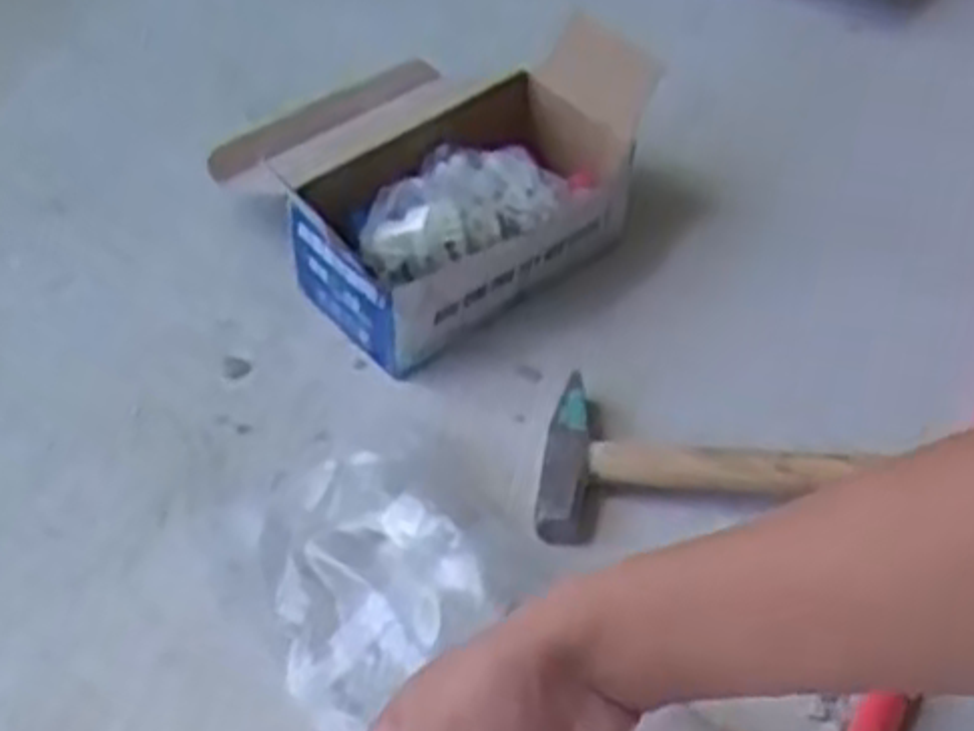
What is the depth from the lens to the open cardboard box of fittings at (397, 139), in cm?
81.3
